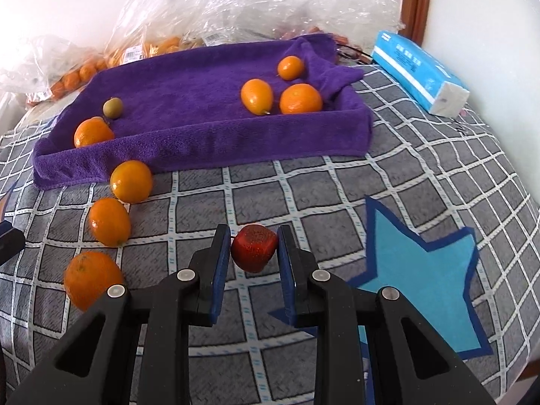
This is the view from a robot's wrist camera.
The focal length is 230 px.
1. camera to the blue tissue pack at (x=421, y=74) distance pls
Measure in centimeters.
22.6 centimeters
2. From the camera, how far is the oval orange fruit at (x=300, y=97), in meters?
0.198 meters
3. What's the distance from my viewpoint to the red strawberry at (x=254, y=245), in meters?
0.108 meters
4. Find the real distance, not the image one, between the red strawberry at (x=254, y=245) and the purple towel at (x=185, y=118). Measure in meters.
0.170 meters
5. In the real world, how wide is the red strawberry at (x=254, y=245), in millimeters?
20 millimeters
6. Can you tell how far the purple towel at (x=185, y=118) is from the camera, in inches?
9.1 inches
